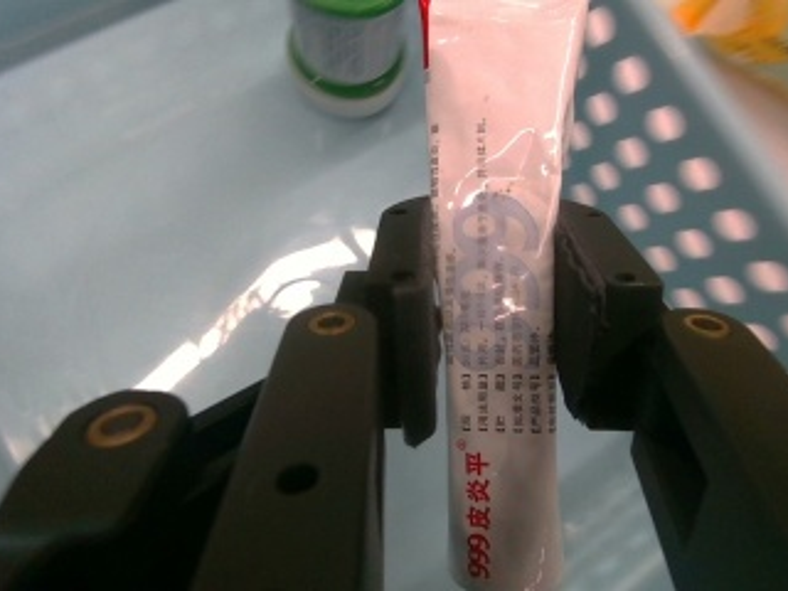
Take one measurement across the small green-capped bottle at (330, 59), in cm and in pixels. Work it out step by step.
Actual span ~ 3.6 cm
Opposite edges: (291, 59), (402, 59)
Span in pixels = 402 - 291 = 111 px
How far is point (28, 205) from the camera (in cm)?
17.2
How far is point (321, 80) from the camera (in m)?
0.172
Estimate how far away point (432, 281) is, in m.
0.087
